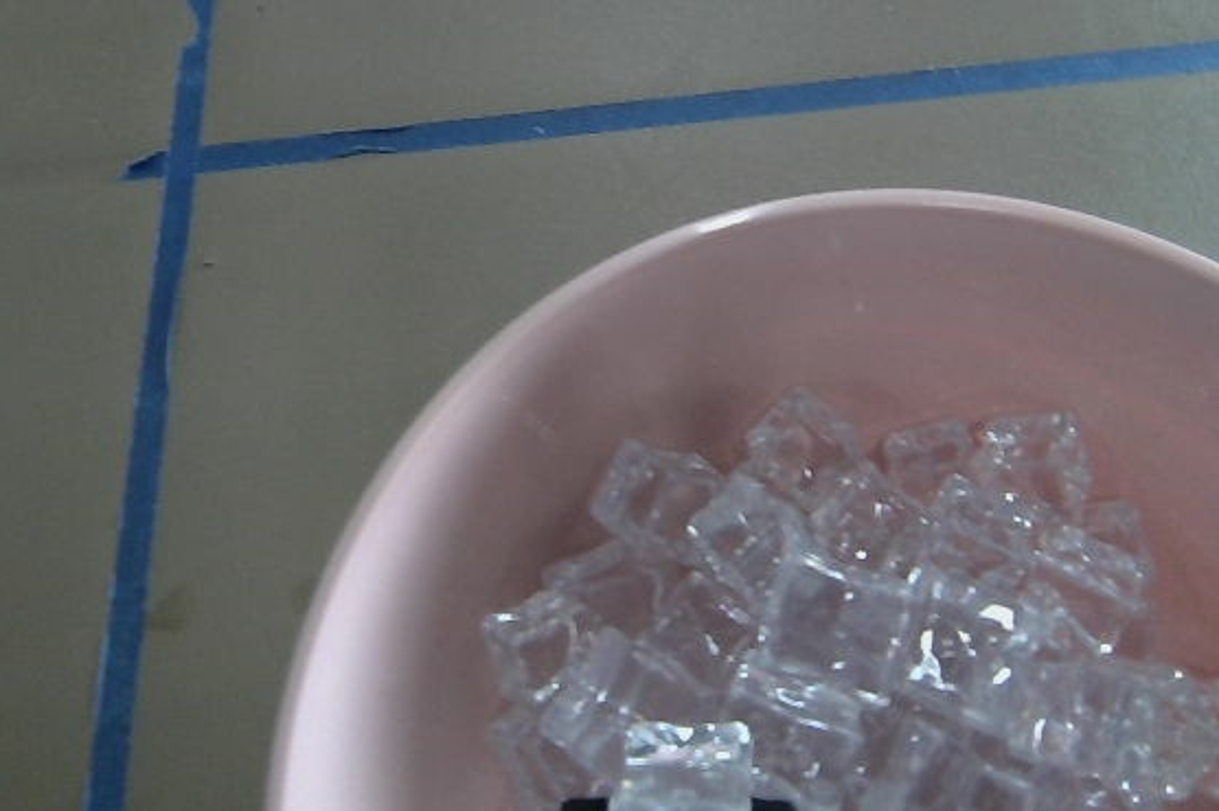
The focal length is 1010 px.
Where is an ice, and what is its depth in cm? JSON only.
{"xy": [656, 809], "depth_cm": 14.7}
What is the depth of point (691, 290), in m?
0.197
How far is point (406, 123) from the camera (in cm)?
32.0
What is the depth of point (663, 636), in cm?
20.6
